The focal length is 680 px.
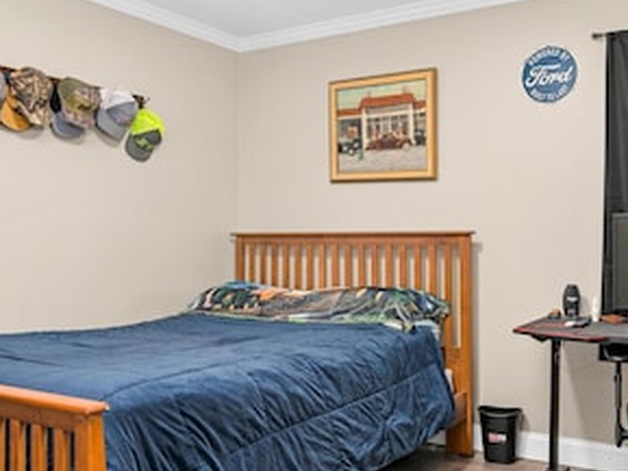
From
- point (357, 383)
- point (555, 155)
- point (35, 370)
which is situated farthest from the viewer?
point (555, 155)

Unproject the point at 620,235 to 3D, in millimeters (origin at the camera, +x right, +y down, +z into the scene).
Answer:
(1441, 0, 3043)

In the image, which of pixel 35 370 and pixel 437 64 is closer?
pixel 35 370

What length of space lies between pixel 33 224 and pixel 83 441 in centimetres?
213

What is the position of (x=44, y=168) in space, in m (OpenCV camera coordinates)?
(-1.34, -0.34, 3.71)

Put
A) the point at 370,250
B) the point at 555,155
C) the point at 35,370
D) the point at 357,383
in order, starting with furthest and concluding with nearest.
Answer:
the point at 370,250
the point at 555,155
the point at 357,383
the point at 35,370

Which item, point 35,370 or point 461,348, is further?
point 461,348

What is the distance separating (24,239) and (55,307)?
38 centimetres

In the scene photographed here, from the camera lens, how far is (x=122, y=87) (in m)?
4.07

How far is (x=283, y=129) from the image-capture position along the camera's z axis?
180 inches

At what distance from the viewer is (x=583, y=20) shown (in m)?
3.40

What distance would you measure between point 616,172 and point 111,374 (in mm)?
2435

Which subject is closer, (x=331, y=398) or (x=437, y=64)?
(x=331, y=398)

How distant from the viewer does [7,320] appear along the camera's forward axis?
3537mm

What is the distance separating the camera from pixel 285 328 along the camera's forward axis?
3430 millimetres

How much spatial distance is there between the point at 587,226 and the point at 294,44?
7.44ft

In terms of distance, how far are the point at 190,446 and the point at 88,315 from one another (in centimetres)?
203

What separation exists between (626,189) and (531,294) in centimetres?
74

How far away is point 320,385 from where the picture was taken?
103 inches

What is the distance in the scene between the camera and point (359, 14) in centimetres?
415

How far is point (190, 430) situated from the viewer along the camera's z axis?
206cm

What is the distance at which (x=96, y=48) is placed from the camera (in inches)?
156

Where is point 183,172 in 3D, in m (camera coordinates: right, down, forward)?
(-0.78, -0.39, 4.43)
